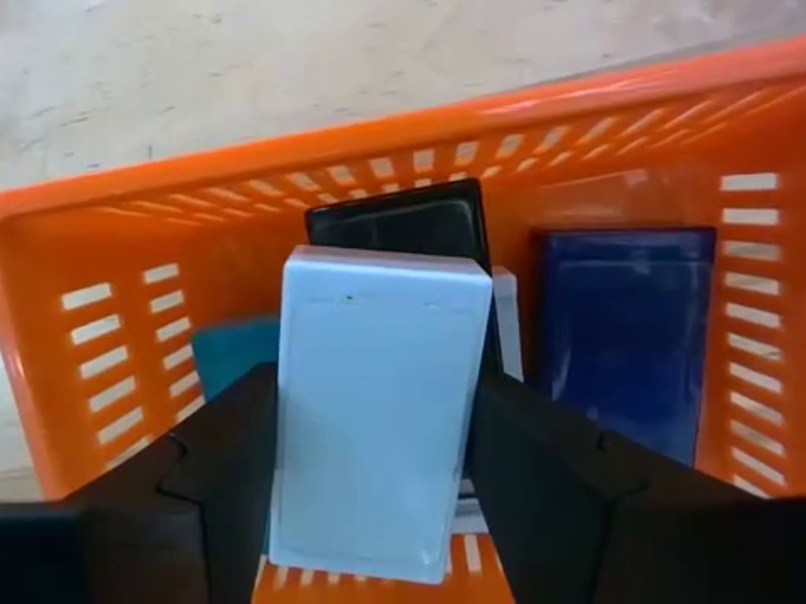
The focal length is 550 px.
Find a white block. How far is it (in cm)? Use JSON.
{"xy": [385, 311], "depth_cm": 9.4}
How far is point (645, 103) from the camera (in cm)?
7.6
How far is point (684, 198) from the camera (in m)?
0.127
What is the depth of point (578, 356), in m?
0.120
